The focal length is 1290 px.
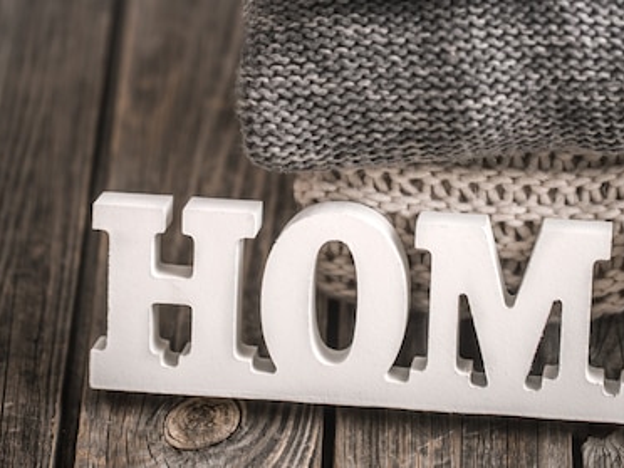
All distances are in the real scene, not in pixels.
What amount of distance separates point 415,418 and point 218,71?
34 centimetres

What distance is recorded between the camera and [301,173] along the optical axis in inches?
28.1

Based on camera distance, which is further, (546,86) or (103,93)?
(103,93)

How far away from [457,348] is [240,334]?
0.12 m

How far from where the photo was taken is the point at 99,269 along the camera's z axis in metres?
0.83

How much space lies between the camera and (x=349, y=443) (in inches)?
28.3

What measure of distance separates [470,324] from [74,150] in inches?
12.4

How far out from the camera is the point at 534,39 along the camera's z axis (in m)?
0.64

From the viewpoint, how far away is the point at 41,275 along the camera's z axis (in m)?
0.82

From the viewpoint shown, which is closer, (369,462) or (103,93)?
(369,462)

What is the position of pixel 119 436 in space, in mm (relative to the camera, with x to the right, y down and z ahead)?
(-108, 114, 724)

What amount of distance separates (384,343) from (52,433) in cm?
20

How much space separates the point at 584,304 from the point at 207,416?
0.22m

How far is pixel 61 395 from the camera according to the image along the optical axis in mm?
750

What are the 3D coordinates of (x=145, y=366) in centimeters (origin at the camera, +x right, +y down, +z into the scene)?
(-9, 7, 72)

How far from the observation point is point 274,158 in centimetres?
68

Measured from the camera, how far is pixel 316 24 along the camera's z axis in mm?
662

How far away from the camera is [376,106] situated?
663 mm

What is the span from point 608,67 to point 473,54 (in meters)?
0.07

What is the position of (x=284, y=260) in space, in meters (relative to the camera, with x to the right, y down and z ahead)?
(-0.01, 0.01, 0.69)
